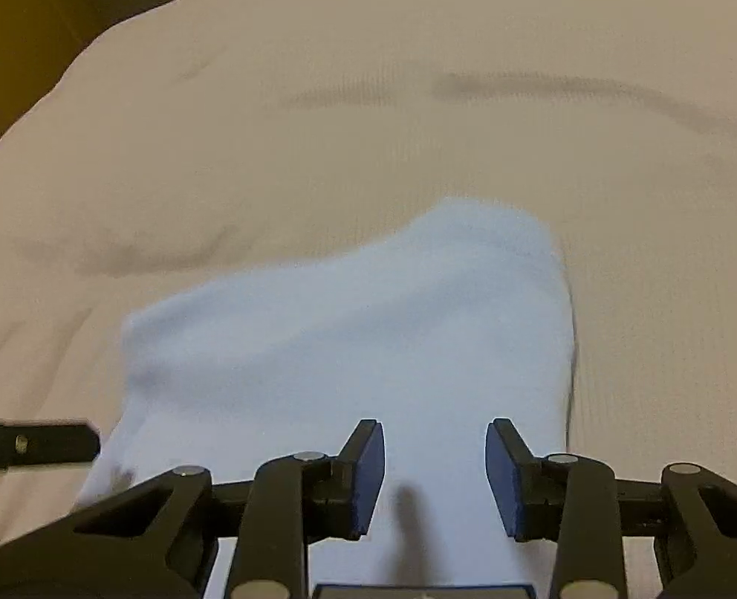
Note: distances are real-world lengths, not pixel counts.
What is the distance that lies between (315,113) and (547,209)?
19.3cm

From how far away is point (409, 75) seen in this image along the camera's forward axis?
348 millimetres

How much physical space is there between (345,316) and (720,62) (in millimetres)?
256

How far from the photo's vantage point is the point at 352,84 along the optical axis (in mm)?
368

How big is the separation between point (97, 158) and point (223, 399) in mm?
379

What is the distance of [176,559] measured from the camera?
68 millimetres

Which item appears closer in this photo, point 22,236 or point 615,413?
point 615,413

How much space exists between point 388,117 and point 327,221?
0.287 feet

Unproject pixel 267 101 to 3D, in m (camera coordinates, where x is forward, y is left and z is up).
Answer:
(0.402, 0.080, 0.152)

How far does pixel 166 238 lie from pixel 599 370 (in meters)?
0.27

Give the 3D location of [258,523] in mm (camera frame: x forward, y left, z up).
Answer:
(76, 17, -33)

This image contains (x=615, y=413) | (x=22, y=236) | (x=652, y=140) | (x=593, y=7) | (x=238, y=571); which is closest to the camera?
(x=238, y=571)

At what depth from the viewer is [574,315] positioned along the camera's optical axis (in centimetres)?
19.9

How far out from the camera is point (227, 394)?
21.3cm

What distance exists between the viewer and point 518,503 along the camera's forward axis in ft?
0.31

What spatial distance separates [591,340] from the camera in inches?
7.52

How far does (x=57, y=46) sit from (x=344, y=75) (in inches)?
76.45

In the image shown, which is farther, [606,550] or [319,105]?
[319,105]

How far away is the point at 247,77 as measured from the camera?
44.8 centimetres

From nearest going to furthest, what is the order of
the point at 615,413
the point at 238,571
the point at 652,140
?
the point at 238,571, the point at 615,413, the point at 652,140

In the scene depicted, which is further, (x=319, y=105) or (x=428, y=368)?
(x=319, y=105)

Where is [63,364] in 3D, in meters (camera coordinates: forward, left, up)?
(0.309, 0.194, -0.040)

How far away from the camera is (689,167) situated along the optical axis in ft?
0.71
